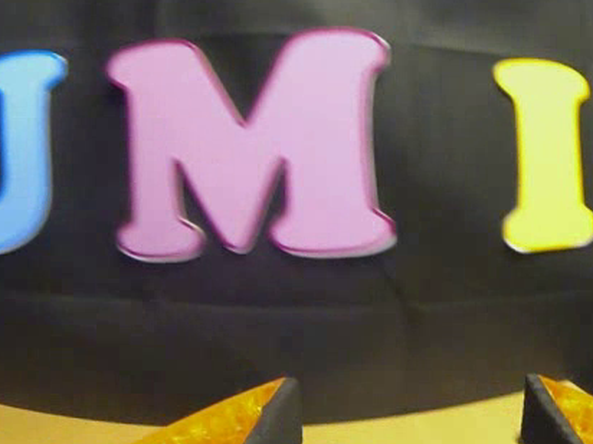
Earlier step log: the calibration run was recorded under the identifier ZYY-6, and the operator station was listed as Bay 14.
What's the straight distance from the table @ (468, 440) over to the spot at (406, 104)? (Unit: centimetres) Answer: 54.0
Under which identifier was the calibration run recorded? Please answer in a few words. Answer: Identifier ZYY-6.
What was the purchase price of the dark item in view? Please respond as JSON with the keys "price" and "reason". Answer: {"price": null, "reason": "The price cannot be determined from the photo."}
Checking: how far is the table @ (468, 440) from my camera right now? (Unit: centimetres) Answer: 55.4
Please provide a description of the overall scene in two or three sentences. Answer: A dark, slightly creased surface fills most of the view and bears large letters: part of a blue letter that appears to be a U, a pink M and a yellow I. A pale yellowish surface is visible along the bottom. Two orange and black gripper fingers extend into the view from the lower edge.
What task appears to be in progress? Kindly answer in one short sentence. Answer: The gripper is open in front of a lettered surface, but the specific task cannot be determined.
